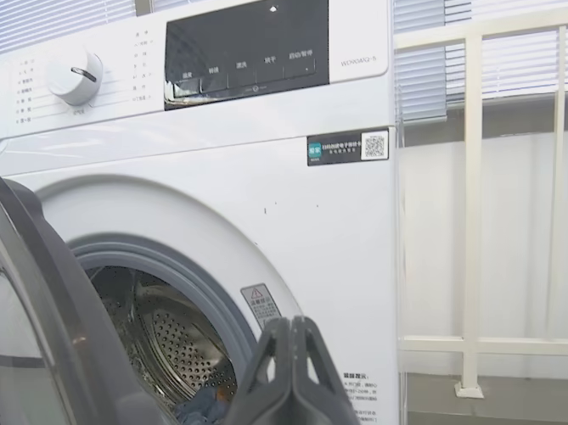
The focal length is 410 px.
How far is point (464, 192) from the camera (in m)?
1.103
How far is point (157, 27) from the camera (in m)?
0.399
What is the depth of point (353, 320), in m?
0.368
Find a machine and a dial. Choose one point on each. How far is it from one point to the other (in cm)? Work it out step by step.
Machine: pixel (160, 214), depth ≈ 41.9 cm
Dial: pixel (72, 69), depth ≈ 40.4 cm
Difference in the image plane ≈ 16.6 cm
Depth difference = 41.9 - 40.4 = 1.5 cm
Distance = √(difference in the image plane² + depth difference²) = √(16.6² + 1.5²) = 16.7 cm
